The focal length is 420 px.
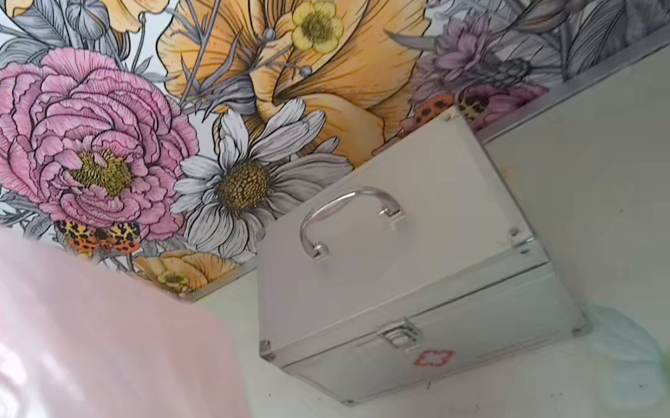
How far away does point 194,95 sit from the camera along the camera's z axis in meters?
0.53

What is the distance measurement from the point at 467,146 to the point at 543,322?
15.6 cm

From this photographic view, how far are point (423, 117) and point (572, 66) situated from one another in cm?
17.0

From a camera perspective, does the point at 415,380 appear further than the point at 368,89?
No

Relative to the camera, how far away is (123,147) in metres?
0.57

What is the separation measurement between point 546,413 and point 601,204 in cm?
20.2

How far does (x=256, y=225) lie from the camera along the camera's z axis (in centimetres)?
71.9

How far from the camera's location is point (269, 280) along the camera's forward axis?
45.6 centimetres

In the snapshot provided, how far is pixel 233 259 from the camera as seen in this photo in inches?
30.56

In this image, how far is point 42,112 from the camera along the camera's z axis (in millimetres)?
506

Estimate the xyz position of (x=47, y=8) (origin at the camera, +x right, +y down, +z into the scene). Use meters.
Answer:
(-0.335, -0.223, 0.423)

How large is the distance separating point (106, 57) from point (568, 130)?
1.810 ft

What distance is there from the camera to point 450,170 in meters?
0.40

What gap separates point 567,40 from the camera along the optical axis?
57.6cm

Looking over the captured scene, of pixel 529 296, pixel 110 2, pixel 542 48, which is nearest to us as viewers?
pixel 529 296

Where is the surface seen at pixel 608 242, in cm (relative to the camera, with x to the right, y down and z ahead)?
(24.6, 3.1, 47.3)

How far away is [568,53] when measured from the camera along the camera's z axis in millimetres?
589

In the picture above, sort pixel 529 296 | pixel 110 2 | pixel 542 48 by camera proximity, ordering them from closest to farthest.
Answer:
pixel 529 296
pixel 110 2
pixel 542 48

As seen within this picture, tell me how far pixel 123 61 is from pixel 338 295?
37.7 centimetres

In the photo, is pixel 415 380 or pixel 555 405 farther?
pixel 415 380

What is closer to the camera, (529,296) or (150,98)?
(529,296)

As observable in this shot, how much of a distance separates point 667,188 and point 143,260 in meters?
0.73

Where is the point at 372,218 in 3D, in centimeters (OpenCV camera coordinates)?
(3.0, 1.0, 42.0)
